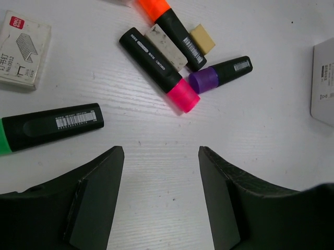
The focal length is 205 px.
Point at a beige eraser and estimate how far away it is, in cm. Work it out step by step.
Pixel: (202, 39)
Opposite edges: (194, 28), (210, 50)
Size in pixels = sqrt((210 - 194)^2 + (50 - 28)^2) = 27 px
Physical size: about 3.2 cm
Distance = focal length * physical size / size in pixels = 205 * 3.2 / 27 = 24.3 cm
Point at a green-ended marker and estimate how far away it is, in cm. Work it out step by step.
Pixel: (52, 125)
Opposite edges: (45, 111), (52, 141)
Size in pixels = sqrt((52 - 45)^2 + (141 - 111)^2) = 31 px
Physical size: about 2.5 cm
Distance = focal length * physical size / size in pixels = 205 * 2.5 / 31 = 16.5 cm
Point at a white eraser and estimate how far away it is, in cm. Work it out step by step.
Pixel: (166, 47)
Opposite edges: (149, 28), (184, 66)
Size in pixels = sqrt((184 - 149)^2 + (66 - 28)^2) = 52 px
Physical size: about 5.4 cm
Distance = focal length * physical size / size in pixels = 205 * 5.4 / 52 = 21.3 cm
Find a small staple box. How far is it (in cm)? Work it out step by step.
Pixel: (23, 49)
Opposite edges: (11, 84), (30, 19)
Size in pixels = sqrt((30 - 11)^2 + (84 - 19)^2) = 68 px
Physical size: about 5.6 cm
Distance = focal length * physical size / size in pixels = 205 * 5.6 / 68 = 16.9 cm
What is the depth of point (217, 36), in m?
0.272
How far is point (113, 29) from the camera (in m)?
0.208
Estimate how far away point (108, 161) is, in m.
0.112
